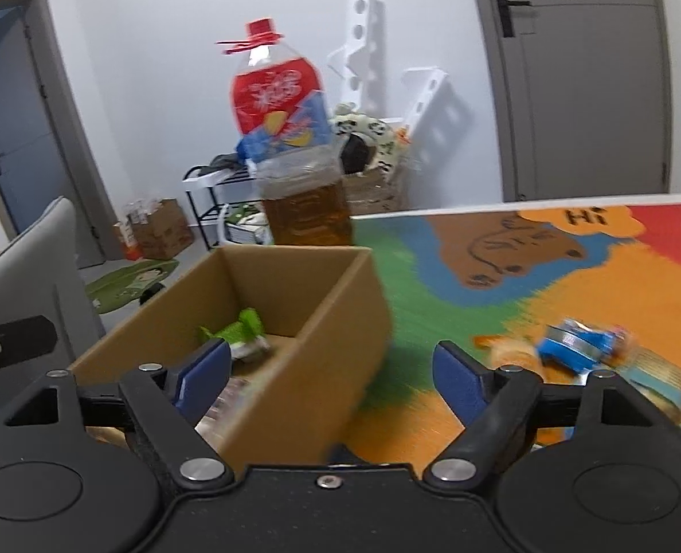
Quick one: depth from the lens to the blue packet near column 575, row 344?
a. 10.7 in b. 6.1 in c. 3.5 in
a. 10.7 in
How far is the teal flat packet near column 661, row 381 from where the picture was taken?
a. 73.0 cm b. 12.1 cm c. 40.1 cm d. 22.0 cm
d. 22.0 cm
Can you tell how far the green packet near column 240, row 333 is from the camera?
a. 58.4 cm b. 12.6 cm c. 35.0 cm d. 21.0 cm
c. 35.0 cm
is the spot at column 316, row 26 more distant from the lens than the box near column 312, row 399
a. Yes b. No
a. Yes
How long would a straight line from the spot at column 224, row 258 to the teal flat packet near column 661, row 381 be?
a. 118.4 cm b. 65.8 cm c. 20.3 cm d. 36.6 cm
d. 36.6 cm
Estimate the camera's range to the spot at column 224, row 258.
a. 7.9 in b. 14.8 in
b. 14.8 in
